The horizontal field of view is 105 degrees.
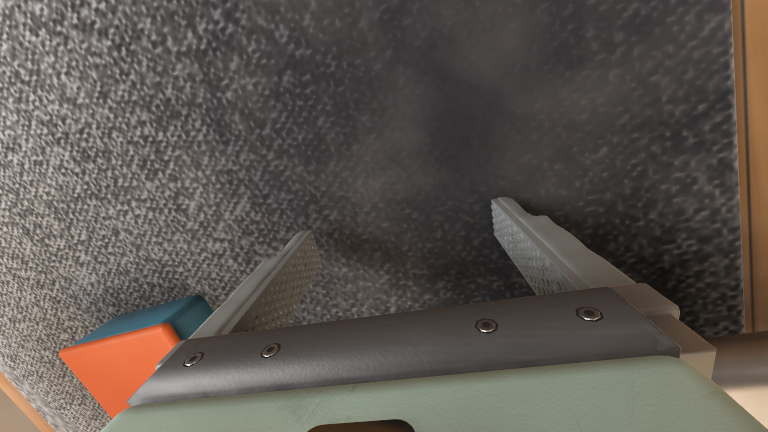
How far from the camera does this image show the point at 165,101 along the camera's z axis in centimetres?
19.6

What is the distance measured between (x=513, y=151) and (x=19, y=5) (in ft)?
1.074

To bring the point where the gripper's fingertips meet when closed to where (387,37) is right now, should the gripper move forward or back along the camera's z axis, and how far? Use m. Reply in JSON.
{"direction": "back", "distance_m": 0.028}

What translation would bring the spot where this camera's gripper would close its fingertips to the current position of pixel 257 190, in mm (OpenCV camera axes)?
(-99, -28, 21)

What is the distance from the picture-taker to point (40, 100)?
21.6 centimetres

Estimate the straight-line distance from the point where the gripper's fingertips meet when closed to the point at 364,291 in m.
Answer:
0.061

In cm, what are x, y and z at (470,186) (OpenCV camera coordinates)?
(5.1, -1.7, 17.5)

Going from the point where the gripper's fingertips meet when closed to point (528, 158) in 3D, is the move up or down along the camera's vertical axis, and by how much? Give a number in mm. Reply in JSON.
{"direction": "up", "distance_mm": 42}

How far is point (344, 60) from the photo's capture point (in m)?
0.165

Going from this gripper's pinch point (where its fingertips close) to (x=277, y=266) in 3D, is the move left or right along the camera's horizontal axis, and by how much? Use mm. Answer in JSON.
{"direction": "left", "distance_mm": 63}

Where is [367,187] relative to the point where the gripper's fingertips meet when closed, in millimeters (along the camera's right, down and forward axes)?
(-21, -29, 3)

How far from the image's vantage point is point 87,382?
255 millimetres

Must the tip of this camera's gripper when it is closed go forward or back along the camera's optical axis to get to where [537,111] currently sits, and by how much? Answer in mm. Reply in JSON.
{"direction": "back", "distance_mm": 30}

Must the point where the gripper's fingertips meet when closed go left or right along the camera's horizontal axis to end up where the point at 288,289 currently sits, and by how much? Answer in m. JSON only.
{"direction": "left", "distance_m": 0.058}

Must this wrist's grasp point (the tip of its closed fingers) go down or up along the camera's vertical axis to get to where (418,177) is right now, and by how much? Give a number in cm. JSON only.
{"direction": "up", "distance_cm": 3.4}

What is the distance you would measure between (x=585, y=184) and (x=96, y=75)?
12.46 inches

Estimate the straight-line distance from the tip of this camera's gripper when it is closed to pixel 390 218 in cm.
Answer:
1.3

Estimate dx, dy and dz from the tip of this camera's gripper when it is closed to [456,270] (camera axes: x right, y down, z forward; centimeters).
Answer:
(3.7, 2.6, 1.1)

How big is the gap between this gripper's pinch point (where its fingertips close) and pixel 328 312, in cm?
9.6

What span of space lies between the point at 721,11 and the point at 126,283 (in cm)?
43.0
